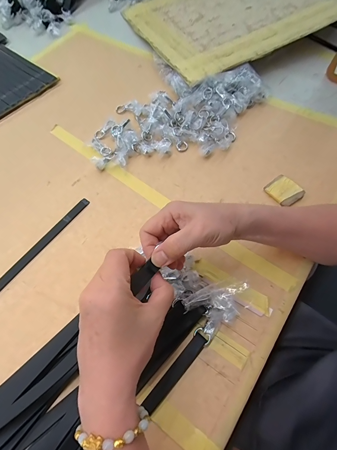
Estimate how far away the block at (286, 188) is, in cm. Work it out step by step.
Edges: (272, 180), (297, 201)
Actual span ~ 5.5 cm
Span in pixels = sqrt((297 - 272)**2 + (201 - 180)**2) = 33 px
Focal length ~ 240 px
Distance from the camera = focal length * actual span / span in pixels = 240 * 5.5 / 33 = 40.0 cm
